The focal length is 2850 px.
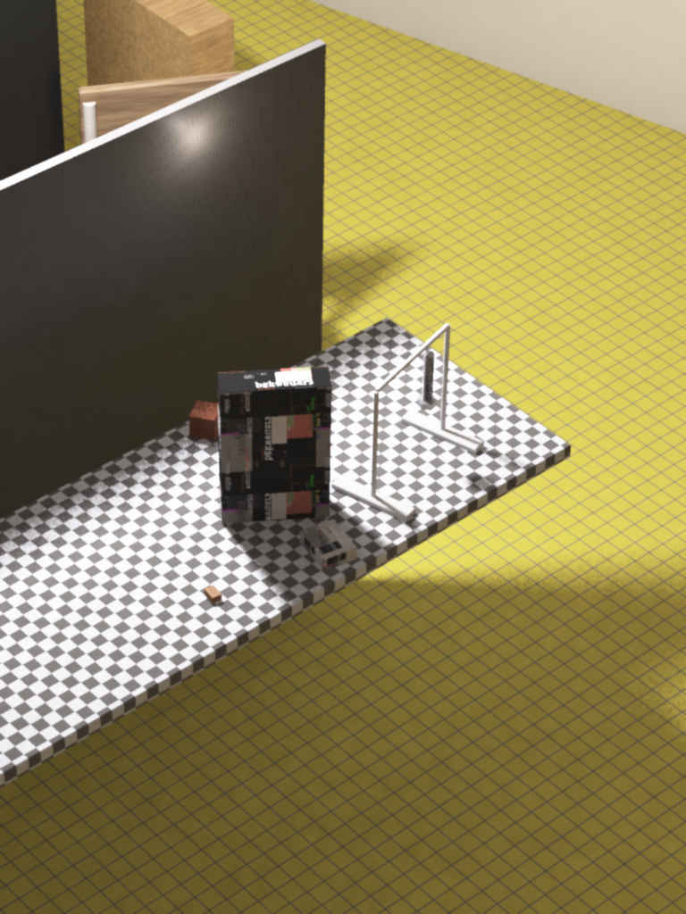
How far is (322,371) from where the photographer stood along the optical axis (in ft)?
15.900

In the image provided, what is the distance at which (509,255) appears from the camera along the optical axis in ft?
23.109

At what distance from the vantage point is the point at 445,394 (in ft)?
16.797

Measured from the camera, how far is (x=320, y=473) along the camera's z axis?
16.201 feet

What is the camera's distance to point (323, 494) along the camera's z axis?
4.969 metres

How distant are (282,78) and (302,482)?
0.785 meters

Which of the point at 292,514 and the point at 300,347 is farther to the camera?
the point at 300,347

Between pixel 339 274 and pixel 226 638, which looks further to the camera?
pixel 339 274

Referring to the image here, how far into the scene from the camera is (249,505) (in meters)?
4.967

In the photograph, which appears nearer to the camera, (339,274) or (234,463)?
(234,463)

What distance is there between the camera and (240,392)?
4802 mm

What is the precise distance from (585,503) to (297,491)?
150.5 cm

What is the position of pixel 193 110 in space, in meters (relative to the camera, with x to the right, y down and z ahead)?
(-0.268, -0.621, 5.094)

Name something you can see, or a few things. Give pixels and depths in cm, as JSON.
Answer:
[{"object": "bolt", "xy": [427, 394], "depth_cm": 503.0}]

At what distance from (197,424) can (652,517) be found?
150.5 centimetres

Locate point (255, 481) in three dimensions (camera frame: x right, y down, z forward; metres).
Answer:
(-0.152, 0.043, 4.933)

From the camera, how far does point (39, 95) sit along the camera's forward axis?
6.043m

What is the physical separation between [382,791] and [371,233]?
6.231ft
